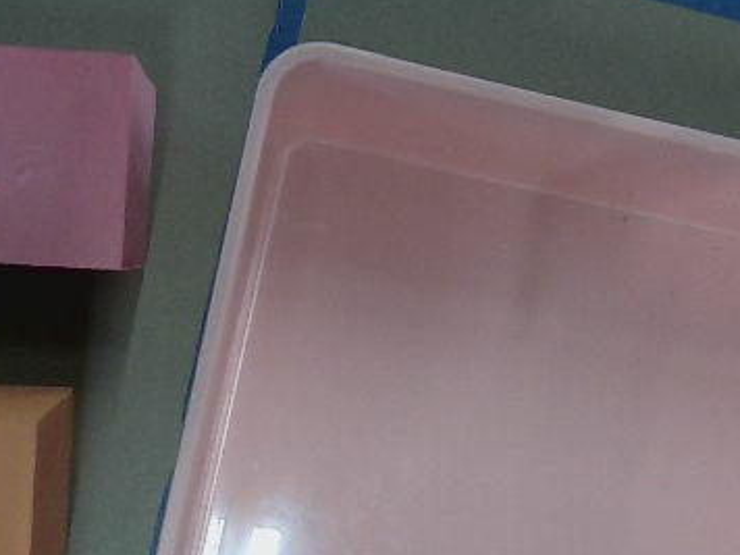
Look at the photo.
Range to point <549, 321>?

~342 millimetres

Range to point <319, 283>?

~331 millimetres

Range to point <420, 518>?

~339 millimetres

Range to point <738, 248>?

~349 millimetres

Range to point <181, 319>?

~327 millimetres

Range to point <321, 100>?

~270 millimetres

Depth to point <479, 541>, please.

~342 millimetres

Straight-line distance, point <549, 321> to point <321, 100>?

~124 millimetres

